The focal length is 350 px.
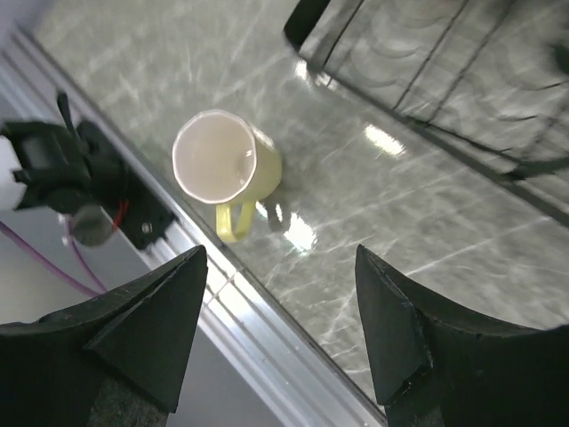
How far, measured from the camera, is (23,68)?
51.7cm

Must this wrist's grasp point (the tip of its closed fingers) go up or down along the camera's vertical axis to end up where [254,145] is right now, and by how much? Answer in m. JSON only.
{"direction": "up", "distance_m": 0.075}

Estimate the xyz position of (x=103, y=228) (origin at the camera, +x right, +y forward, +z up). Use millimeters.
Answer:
(-256, 474, -23)

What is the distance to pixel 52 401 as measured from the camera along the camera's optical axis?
0.059 metres

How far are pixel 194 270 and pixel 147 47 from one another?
43.8 centimetres

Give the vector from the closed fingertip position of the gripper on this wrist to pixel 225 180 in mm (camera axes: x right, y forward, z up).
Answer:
(-64, 220, 51)

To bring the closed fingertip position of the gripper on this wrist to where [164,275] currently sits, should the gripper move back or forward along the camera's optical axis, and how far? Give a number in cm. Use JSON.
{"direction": "back", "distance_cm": 4.2}

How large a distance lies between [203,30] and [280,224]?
0.866ft

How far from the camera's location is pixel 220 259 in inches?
16.92

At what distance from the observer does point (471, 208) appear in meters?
0.354

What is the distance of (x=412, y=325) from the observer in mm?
76

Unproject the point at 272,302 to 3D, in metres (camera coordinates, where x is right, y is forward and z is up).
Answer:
(-0.022, 0.413, -0.108)

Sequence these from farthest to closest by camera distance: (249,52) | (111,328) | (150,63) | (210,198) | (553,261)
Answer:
(150,63) > (249,52) > (553,261) > (210,198) > (111,328)

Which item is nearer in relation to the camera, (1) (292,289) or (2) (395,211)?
(2) (395,211)

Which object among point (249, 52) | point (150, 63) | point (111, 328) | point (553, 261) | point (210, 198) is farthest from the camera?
point (150, 63)

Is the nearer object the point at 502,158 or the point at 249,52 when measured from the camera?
the point at 502,158

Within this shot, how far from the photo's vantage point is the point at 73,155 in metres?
0.355

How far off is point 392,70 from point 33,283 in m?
0.565

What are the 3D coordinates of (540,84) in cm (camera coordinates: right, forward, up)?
(23.6, 32.8, 12.1)

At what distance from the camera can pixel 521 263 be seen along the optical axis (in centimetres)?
34.2

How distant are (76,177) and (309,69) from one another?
0.906ft

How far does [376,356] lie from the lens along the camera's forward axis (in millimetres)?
108

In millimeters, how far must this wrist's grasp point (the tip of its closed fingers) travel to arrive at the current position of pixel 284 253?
262

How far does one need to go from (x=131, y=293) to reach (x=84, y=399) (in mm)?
30

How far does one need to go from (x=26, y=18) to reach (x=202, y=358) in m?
0.556

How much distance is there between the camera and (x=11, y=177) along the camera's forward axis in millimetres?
309
